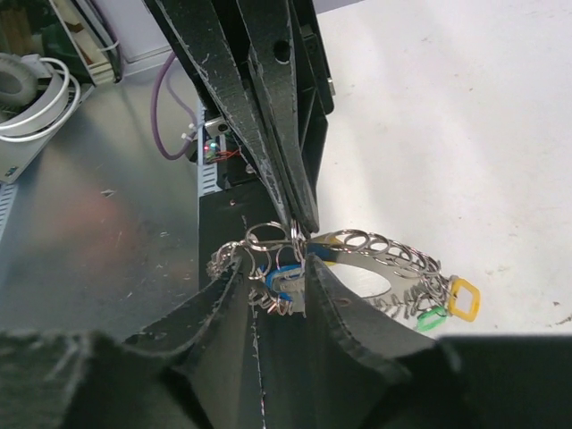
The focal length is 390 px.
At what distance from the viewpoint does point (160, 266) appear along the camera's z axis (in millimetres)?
494

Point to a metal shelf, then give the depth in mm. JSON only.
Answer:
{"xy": [79, 232], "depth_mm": 559}

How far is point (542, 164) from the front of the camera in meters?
0.447

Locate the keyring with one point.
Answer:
(399, 260)

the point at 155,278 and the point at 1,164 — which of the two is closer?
the point at 155,278

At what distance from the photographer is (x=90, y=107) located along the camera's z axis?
728 mm

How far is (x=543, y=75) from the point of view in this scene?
521 mm

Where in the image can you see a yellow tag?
(464, 298)

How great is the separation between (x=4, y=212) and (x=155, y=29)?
1.448 ft

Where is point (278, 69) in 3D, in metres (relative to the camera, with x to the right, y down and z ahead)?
(-0.003, -0.063, 0.167)

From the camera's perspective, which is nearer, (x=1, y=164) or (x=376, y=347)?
(x=376, y=347)

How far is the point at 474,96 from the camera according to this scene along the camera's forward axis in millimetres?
528

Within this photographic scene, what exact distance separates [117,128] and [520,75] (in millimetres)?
635

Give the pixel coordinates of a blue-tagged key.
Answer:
(284, 279)

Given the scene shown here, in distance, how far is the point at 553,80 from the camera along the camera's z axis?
0.512 metres

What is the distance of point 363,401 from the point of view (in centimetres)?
5.5

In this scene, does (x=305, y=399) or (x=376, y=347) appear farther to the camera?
(x=305, y=399)

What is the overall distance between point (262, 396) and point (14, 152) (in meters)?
0.614

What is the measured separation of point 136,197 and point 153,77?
0.953ft

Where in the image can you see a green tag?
[433,317]

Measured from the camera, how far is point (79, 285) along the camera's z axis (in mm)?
508

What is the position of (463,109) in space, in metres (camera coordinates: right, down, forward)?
(0.237, -0.140, 0.519)
